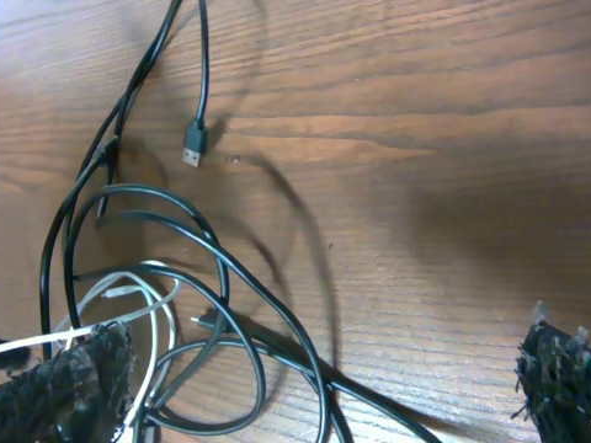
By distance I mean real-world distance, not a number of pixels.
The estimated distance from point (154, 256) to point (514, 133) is 23.4 centimeters.
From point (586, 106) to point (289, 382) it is 19.7 centimeters.
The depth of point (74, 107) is 38.0 centimeters.
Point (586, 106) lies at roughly 17.5 centimeters from the camera.
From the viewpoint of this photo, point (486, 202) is 18.6 centimeters away.
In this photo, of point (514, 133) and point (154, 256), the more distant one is point (154, 256).
